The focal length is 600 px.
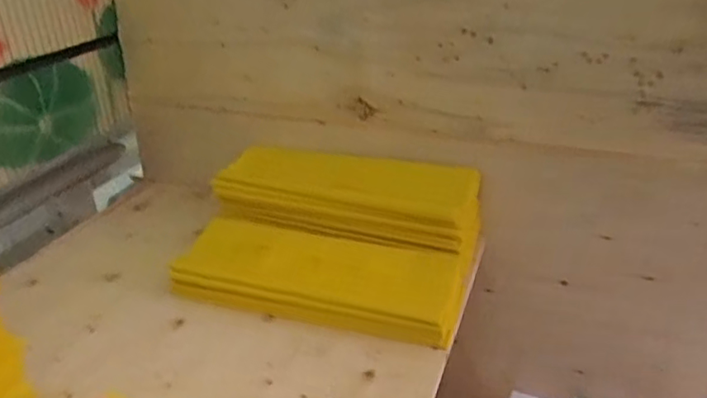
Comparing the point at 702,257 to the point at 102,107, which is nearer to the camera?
the point at 702,257

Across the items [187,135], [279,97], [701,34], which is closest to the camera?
[701,34]

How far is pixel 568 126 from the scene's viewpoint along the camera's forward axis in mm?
823

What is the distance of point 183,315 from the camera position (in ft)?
2.518

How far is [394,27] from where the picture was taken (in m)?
0.863

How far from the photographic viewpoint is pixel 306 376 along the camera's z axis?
2.178 feet

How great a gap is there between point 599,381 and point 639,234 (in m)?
0.257

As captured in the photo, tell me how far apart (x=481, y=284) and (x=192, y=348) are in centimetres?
47.8

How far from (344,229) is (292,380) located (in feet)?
0.788

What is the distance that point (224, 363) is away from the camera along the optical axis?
0.681 metres

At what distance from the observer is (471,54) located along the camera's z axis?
831 millimetres

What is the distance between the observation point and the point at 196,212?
100.0 cm

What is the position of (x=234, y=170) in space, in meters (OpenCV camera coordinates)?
(-0.175, -0.042, 0.878)

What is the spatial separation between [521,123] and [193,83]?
0.562 metres

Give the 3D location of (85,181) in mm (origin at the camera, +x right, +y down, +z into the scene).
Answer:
(-505, -33, 1131)

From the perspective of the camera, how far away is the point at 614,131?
31.85 inches

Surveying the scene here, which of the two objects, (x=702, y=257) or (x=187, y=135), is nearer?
(x=702, y=257)

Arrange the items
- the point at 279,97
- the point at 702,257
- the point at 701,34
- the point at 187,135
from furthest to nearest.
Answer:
the point at 187,135, the point at 279,97, the point at 702,257, the point at 701,34

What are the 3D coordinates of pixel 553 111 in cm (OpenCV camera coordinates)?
(27.4, -12.1, 82.2)

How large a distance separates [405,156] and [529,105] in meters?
0.205

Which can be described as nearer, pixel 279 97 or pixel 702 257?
pixel 702 257

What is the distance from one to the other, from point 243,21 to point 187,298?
0.436m

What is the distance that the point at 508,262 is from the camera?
0.943m
